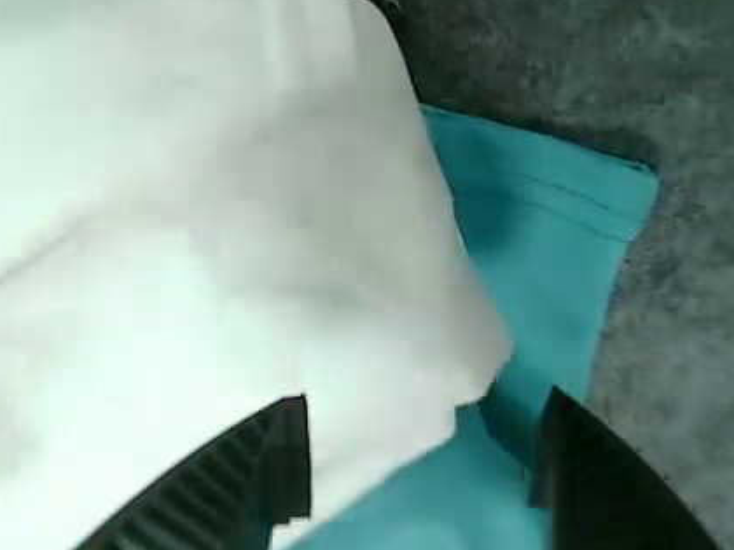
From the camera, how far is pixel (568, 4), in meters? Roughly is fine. Approx. 0.20 m
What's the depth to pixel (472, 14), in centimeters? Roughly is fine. Approx. 20 cm
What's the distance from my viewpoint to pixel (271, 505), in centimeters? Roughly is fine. Approx. 12 cm
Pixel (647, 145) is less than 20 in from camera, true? Yes
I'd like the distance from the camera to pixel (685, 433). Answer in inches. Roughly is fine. Approx. 9 in
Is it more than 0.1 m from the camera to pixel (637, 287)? Yes
